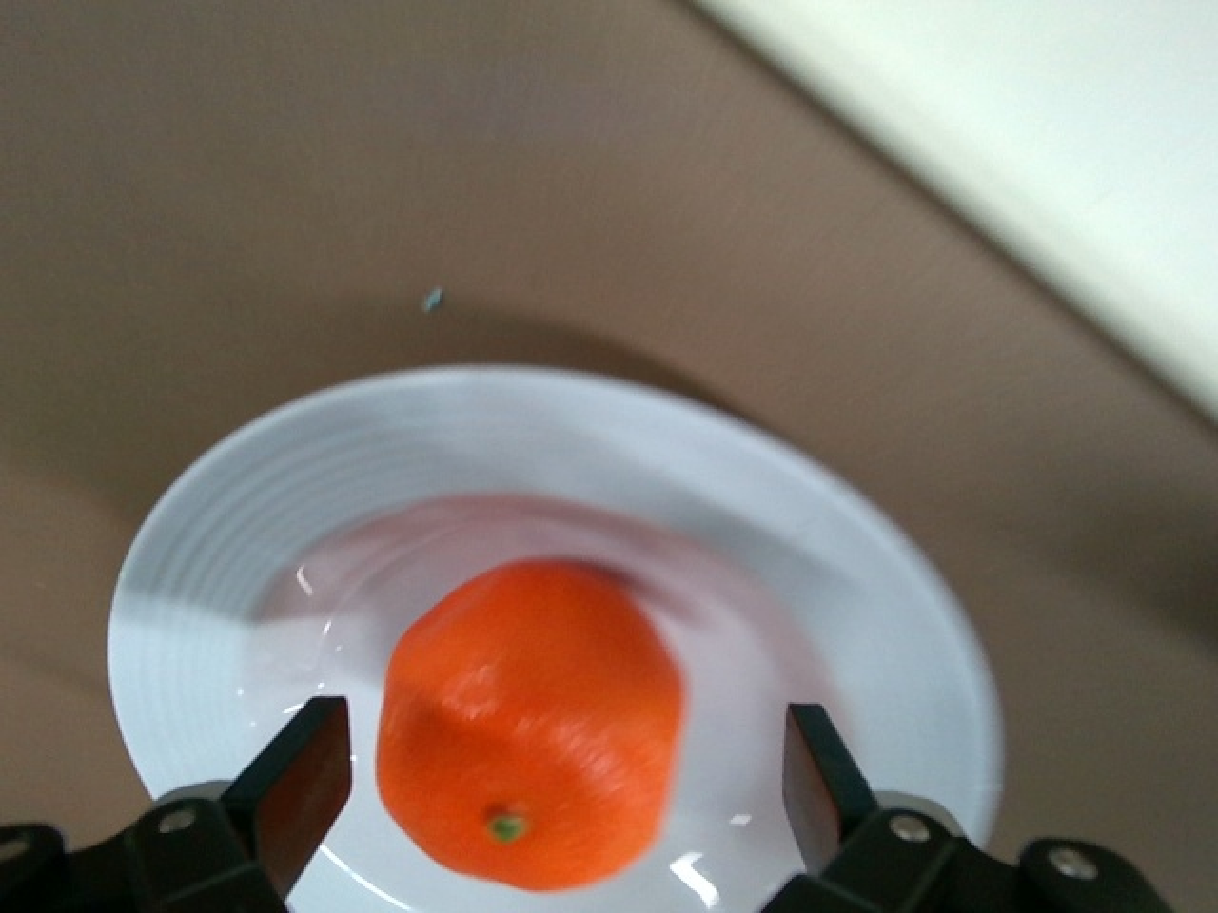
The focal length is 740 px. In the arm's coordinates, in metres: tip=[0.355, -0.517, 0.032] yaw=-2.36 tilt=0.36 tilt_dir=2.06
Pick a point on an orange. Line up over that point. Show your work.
Orange: pixel (535, 723)
Where the gripper would land: (568, 743)
Offset right in the picture ≈ -0.004 m
Offset up in the picture ≈ 0.018 m
Picture right, in the arm's axes = (cos(yaw), sin(yaw)) = (cos(-2.36), sin(-2.36)) = (-0.710, -0.704)
Picture up, in the arm's axes = (-sin(yaw), cos(yaw)) = (0.704, -0.710)
Move = offset right * picture right + offset up * picture up = -0.004 * (-0.710, -0.704) + 0.018 * (0.704, -0.710) = (0.016, -0.010) m
New position = tip + move = (0.355, -0.517) + (0.016, -0.010) = (0.371, -0.527) m
Length of the move = sqrt(0.016^2 + (-0.010)^2) = 0.019 m
Already lined up (within 0.02 m)? 0.019 < 0.02, so yes
